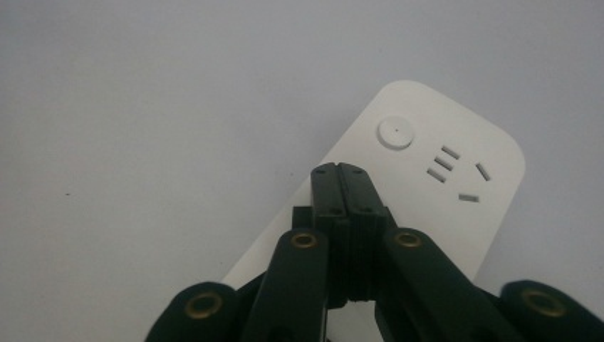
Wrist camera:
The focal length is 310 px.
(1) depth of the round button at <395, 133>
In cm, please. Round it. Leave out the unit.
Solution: 12
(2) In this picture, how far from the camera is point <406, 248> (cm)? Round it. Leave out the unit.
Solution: 6
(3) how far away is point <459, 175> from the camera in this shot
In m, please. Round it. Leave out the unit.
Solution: 0.12
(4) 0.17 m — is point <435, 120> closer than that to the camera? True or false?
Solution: True
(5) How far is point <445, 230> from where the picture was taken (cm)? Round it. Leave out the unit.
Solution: 11
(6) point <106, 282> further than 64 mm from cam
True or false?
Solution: True
